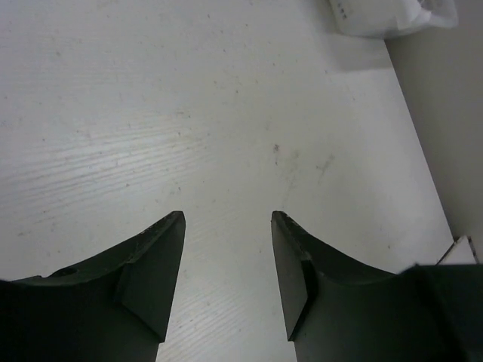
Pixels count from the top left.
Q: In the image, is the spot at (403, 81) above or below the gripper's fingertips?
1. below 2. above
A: 2. above
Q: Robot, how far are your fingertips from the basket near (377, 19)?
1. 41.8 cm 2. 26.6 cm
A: 1. 41.8 cm
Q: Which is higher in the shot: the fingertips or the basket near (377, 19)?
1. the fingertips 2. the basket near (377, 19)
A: 2. the basket near (377, 19)
